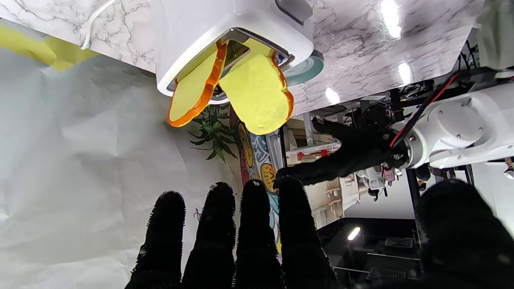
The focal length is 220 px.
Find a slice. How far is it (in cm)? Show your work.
Position in the image: (195, 86)
Opposite edges: (178, 126), (209, 55)
Size in the image = √((209 - 178)² + (126 - 55)²) = 77 px
Actual size ≈ 9.3 cm
Distance = focal length × actual size / size in the image = 220 × 9.3 / 77 = 26.6 cm
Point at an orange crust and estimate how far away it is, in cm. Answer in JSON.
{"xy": [211, 81], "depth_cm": 24.1}
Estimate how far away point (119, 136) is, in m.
0.788
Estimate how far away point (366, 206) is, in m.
5.342
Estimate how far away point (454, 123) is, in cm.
34.1
